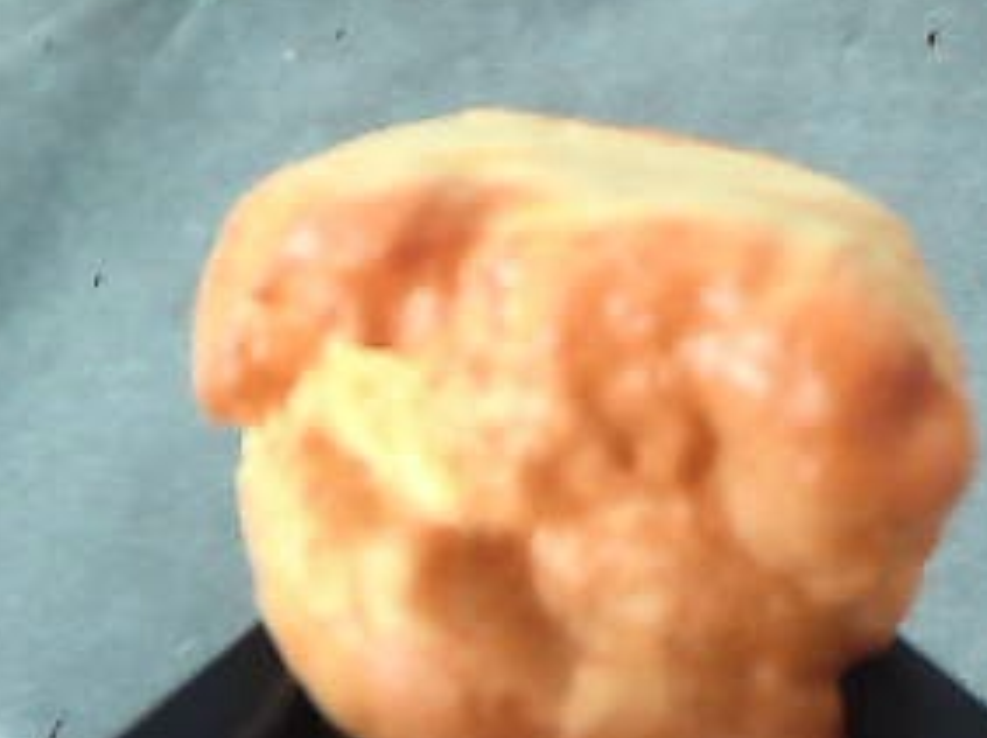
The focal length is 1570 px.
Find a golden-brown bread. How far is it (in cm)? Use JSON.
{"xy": [596, 400], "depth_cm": 8.9}
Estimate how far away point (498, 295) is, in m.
0.09
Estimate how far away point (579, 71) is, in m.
0.49
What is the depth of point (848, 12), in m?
0.45
